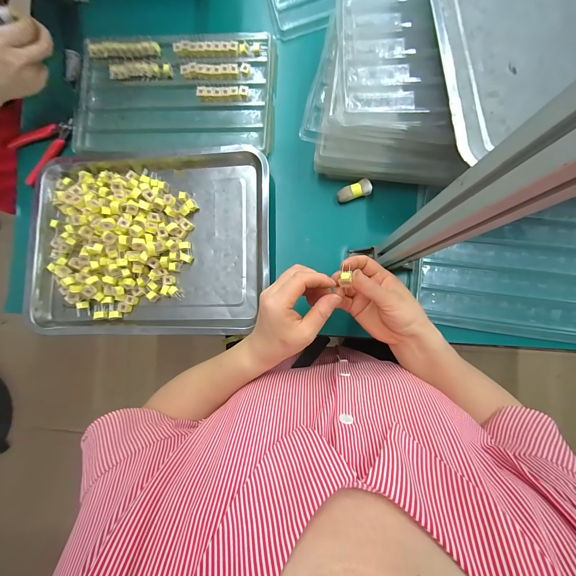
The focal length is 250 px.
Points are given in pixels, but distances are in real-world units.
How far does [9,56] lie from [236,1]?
1.180ft

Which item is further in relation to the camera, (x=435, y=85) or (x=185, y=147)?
(x=185, y=147)

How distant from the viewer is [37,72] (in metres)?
0.362

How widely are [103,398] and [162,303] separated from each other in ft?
3.928

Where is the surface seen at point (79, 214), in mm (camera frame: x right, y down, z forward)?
(-313, -110, 381)

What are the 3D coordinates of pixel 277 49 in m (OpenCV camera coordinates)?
(-0.018, -0.390, 0.417)

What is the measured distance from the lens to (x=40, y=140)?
45.7cm

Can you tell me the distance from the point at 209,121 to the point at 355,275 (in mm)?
377

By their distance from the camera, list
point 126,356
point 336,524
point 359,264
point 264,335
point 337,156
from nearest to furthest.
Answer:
point 336,524 → point 264,335 → point 359,264 → point 337,156 → point 126,356

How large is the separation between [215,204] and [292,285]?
24.3cm

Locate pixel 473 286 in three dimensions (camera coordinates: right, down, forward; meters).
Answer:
(0.269, -0.003, 0.369)

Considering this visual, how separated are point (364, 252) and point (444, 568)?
31.8 cm

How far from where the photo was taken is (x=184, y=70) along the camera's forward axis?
41.3cm

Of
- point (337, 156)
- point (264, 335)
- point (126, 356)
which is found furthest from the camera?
point (126, 356)

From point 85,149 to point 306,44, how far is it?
0.410 meters

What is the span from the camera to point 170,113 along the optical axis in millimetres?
433

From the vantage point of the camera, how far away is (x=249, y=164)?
39.5 centimetres

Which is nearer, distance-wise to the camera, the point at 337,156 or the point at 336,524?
the point at 336,524

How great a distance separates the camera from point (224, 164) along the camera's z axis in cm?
40.4

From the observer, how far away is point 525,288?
358 mm

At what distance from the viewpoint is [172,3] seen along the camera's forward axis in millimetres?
453

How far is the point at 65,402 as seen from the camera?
3.899 feet

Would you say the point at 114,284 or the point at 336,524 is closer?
the point at 336,524
